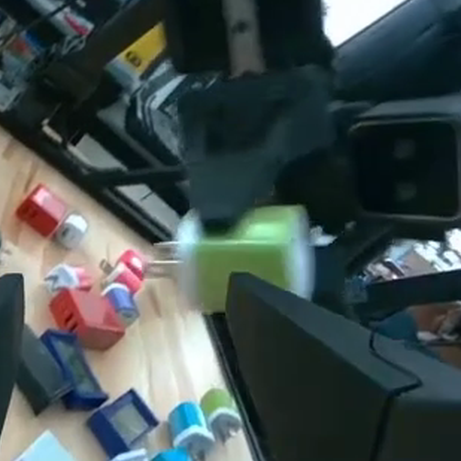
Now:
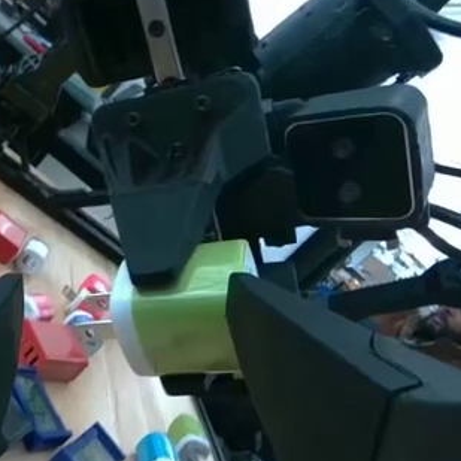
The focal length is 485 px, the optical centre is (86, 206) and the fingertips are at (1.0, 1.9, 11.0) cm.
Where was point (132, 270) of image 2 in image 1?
[203, 215]
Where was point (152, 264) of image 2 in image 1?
[220, 213]
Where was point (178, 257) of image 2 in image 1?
[239, 213]
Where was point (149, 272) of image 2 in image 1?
[218, 218]
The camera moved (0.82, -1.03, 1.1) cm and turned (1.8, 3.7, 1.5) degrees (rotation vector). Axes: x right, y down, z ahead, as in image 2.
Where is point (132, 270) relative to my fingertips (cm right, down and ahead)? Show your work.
Match in image 1: (203, 215)
Lens distortion: small
Without the rotation = (203, 215) rotated by (-1.8, -3.7, -1.5) degrees = (171, 227)
Shift in y = 227 − 270 = -43 px
Pixels from centre = 227 − 206 = 21 px
Depth = (focal length × move down − pixels from centre × move ahead) ÷ shift = (485 × (-1.03) − 21 × 1.1) ÷ (-43) = (-499.55 − 23.1) ÷ (-43) = -522.65 ÷ (-43) = 12.2 cm
Right of the camera = (x − centre x) × depth ÷ focal length = (132 − 86) × 12.2 ÷ 485 = 1.2 cm
Down from the camera = (y − centre y) × depth ÷ focal length = (270 − 206) × 12.2 ÷ 485 = 1.6 cm
From the fingertips = (right, down, depth) − fingertips = (1.2, 1.6, 12.2) − (1.0, 1.9, 11.0) = (0.2, -0.3, 1.2) cm
Between the fingers? maybe
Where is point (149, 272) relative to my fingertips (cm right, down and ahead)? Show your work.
Match in image 1: (218, 218)
Lens distortion: small
Without the rotation = (218, 218) rotated by (-1.8, -3.7, -1.5) degrees = (185, 230)
Shift in y = 230 − 272 = -42 px
Pixels from centre = 230 − 206 = 24 px
Depth = (focal length × move down − pixels from centre × move ahead) ÷ shift = (485 × (-1.03) − 24 × 1.1) ÷ (-42) = (-499.55 − 26.4) ÷ (-42) = -525.95 ÷ (-42) = 12.5 cm
Right of the camera = (x − centre x) × depth ÷ focal length = (149 − 86) × 12.5 ÷ 485 = 1.6 cm
Down from the camera = (y − centre y) × depth ÷ focal length = (272 − 206) × 12.5 ÷ 485 = 1.7 cm
From the fingertips = (right, down, depth) − fingertips = (1.6, 1.7, 12.5) − (1.0, 1.9, 11.0) = (0.6, -0.2, 1.5) cm
Between the fingers? no
